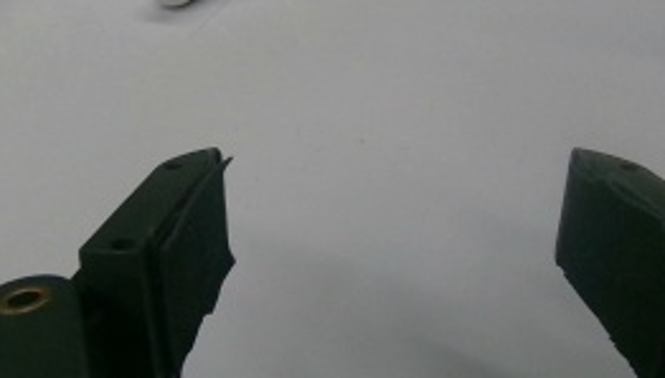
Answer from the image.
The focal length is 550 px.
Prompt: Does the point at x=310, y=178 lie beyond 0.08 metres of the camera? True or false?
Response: True

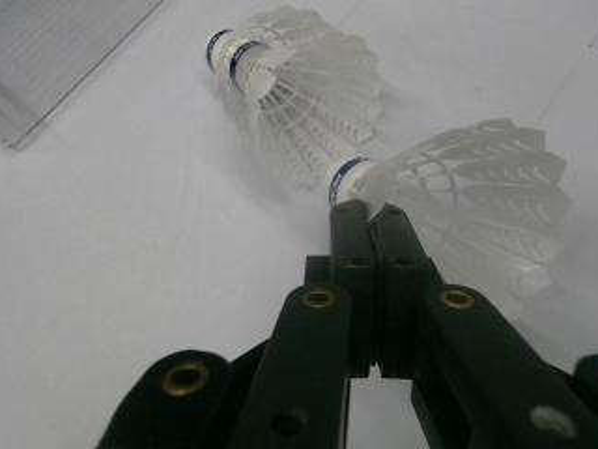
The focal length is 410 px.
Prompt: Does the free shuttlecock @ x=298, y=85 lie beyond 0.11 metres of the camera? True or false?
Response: True

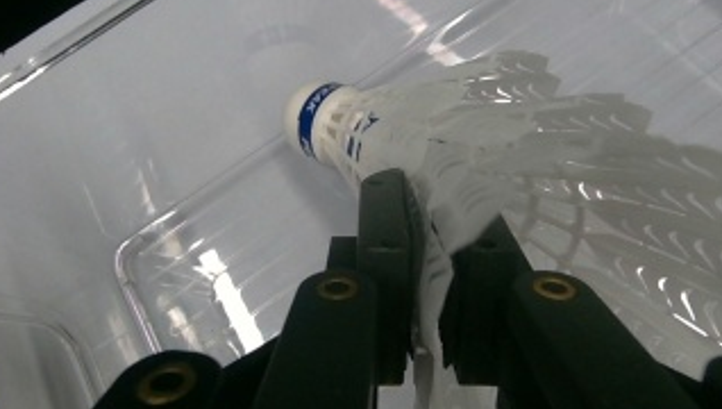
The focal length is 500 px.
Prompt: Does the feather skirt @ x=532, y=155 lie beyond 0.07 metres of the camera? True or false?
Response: True

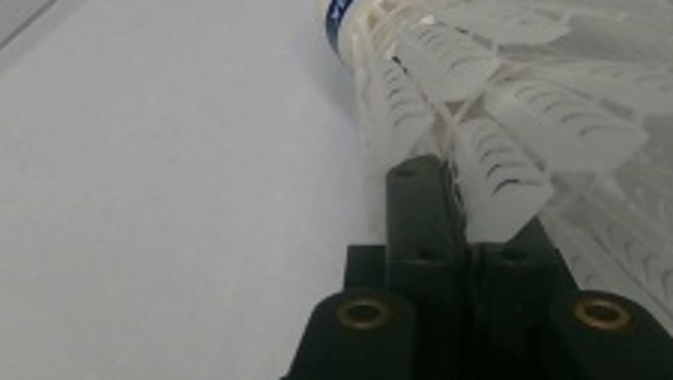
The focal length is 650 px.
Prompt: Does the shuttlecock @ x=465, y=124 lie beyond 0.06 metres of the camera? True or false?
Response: True

